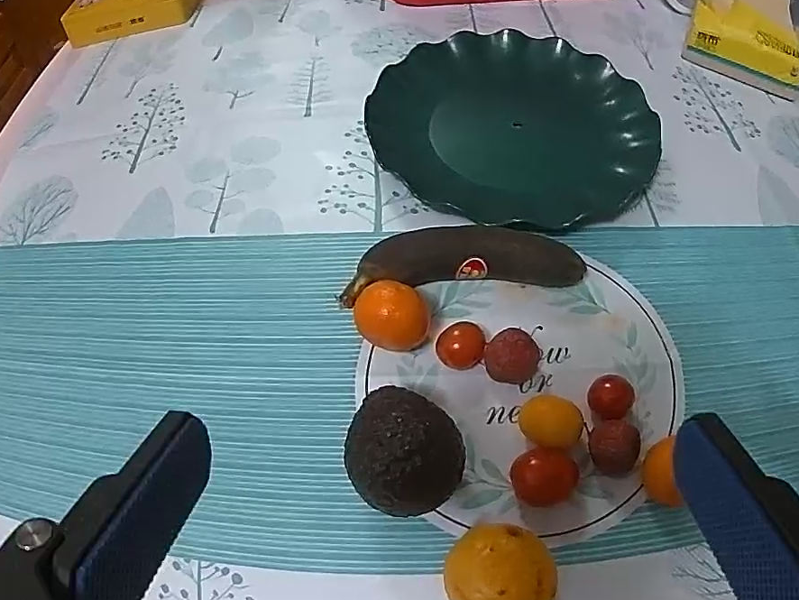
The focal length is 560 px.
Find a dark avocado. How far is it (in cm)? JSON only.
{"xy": [405, 450], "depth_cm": 24.7}
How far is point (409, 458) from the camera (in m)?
0.245
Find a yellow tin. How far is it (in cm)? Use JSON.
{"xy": [133, 2], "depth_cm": 55.1}
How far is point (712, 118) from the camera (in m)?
0.473
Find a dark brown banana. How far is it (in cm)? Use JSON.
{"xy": [471, 259], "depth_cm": 34.9}
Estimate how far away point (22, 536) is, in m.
0.063
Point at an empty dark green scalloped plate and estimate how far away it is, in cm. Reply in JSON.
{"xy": [511, 128], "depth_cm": 44.8}
